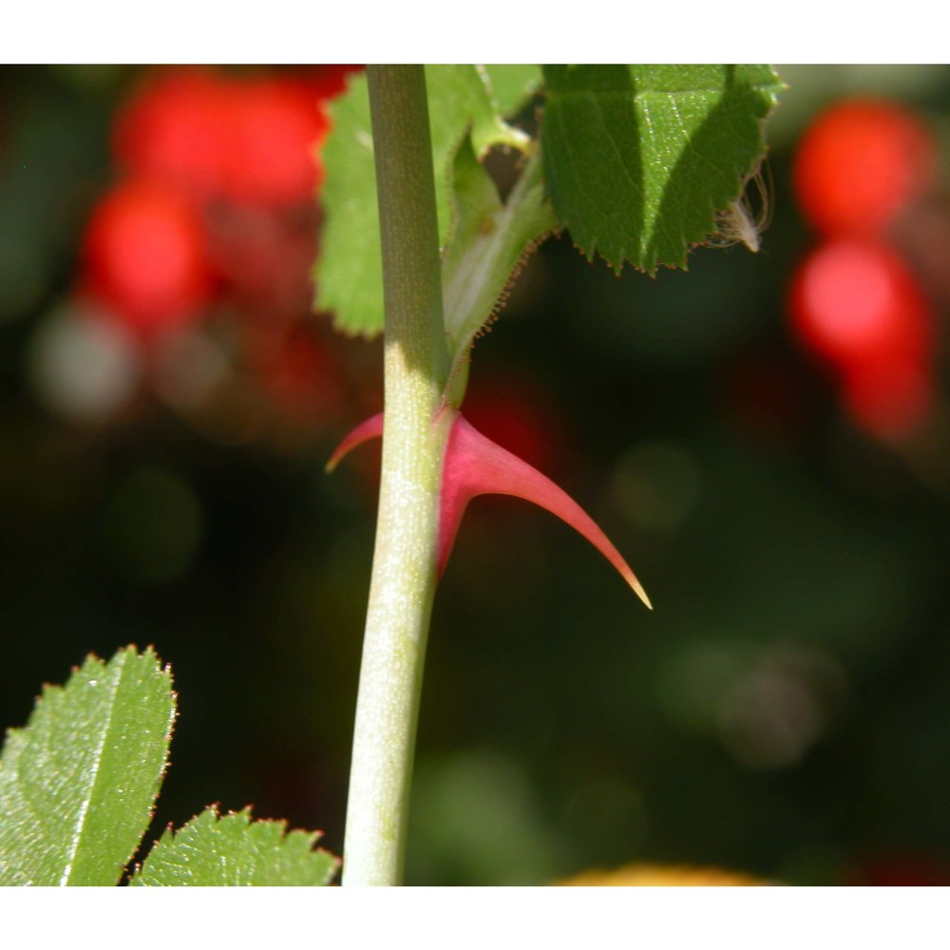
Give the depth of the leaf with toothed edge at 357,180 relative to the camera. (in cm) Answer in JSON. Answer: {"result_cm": 11}
